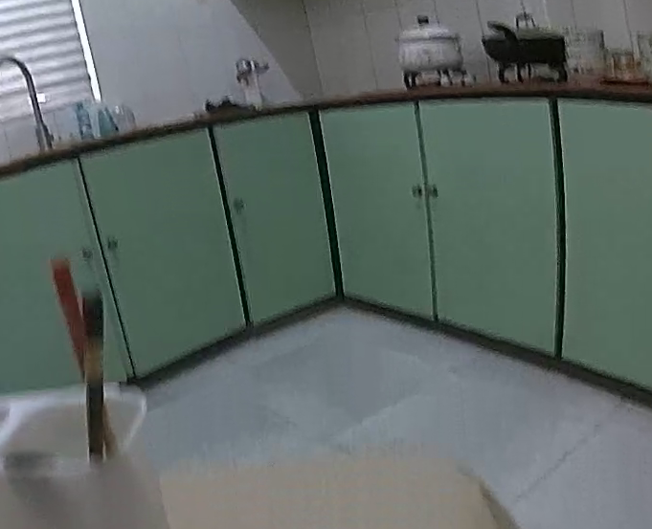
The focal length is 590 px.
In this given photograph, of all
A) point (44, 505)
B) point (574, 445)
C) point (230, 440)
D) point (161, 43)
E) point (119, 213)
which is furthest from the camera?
point (161, 43)

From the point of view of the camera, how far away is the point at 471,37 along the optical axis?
2.082 metres

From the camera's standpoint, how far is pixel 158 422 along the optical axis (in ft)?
4.897

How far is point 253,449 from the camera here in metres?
1.327

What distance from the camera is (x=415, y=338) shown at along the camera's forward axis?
6.240ft

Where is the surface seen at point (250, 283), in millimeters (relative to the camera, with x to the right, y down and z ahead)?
(-253, 65, 1968)

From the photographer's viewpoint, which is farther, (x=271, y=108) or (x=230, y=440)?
(x=271, y=108)

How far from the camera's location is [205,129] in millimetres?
1792

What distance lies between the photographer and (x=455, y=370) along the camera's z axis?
5.396 ft

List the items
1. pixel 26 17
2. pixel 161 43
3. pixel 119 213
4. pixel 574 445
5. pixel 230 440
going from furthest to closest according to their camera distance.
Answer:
pixel 161 43 > pixel 26 17 > pixel 119 213 > pixel 230 440 > pixel 574 445

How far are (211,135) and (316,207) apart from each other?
1.615 feet

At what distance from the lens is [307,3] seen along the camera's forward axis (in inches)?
105.05

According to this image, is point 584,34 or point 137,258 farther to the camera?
point 137,258

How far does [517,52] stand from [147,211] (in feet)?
3.901

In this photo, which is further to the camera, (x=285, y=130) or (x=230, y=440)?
(x=285, y=130)

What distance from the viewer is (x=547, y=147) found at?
1424mm

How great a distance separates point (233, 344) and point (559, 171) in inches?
47.38

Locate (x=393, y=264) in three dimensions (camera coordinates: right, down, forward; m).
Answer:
(0.227, -0.005, 1.991)

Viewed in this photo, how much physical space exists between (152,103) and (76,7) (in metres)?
0.506

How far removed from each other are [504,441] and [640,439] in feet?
1.169

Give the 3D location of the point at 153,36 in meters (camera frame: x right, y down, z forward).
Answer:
(-0.630, -0.954, 2.205)

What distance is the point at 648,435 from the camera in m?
1.230

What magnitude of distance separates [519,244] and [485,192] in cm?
16.7
